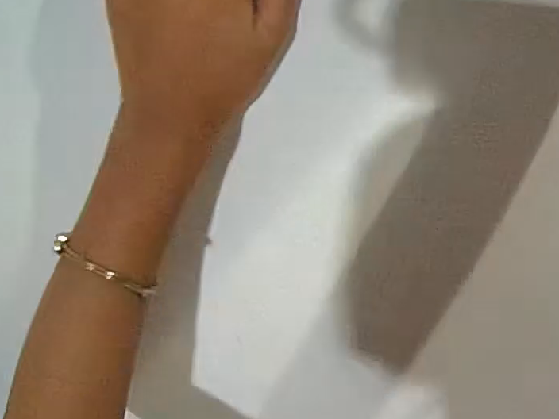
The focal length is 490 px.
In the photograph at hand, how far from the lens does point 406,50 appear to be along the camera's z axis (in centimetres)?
24.8

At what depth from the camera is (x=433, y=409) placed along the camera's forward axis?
407 millimetres

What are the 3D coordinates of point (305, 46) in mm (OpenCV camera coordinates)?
(12, -87, 251)

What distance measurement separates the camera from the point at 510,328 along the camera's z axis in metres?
0.357

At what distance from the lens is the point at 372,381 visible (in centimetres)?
37.7

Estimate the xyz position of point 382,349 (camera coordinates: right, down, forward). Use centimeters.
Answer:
(7.7, 10.8, 36.0)

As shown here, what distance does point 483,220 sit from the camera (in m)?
0.303

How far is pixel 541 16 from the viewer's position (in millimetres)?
235

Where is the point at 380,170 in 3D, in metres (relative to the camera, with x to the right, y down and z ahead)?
(0.059, -0.023, 0.284)

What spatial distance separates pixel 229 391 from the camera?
370 millimetres

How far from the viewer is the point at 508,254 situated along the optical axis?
1.051 ft

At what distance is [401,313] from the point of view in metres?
0.342
